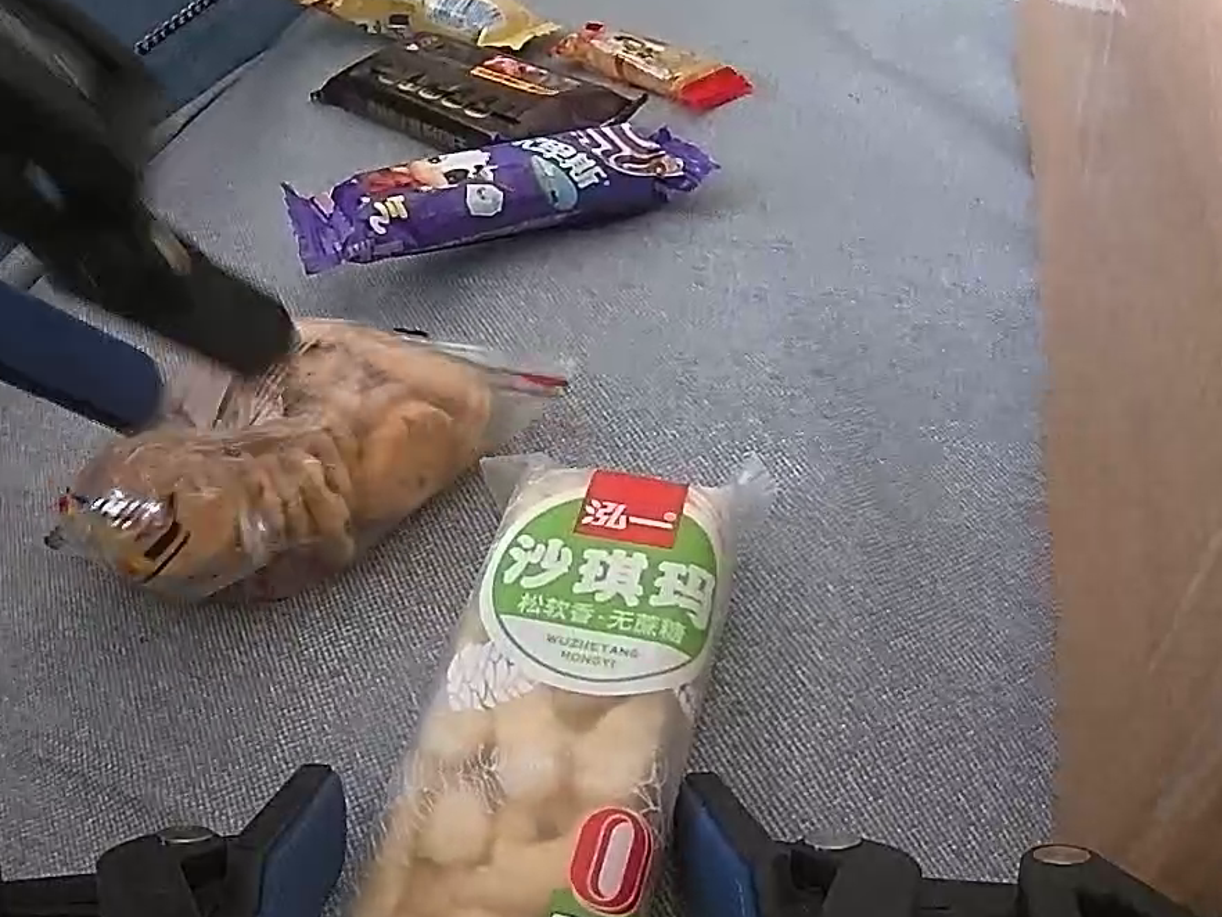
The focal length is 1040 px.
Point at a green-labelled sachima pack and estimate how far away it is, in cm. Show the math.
Position in the image: (550, 744)
Opposite edges: (419, 727), (675, 798)
Size in pixels = sqrt((675 - 419)^2 + (798 - 727)^2) = 266 px
Physical size ≈ 3.4 cm
Depth = focal length * physical size / size in pixels = 1040 * 3.4 / 266 = 13.3 cm
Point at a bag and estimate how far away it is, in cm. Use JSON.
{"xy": [298, 467], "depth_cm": 20.0}
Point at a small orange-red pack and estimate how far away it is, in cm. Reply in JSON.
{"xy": [654, 63], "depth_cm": 31.9}
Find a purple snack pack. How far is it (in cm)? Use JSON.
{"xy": [496, 197], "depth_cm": 25.5}
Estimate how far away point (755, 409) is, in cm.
22.6
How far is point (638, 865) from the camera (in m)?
0.120
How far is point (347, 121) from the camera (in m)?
0.348
